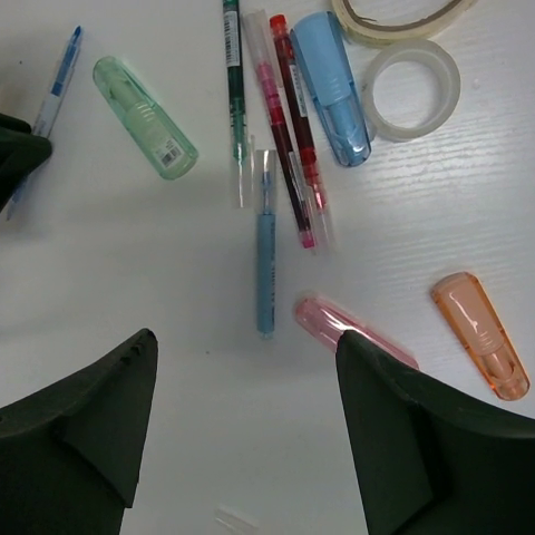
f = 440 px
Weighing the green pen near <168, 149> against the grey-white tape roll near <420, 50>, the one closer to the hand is the green pen.
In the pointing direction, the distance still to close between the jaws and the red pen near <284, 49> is 178 mm.
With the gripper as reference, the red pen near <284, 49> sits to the right.
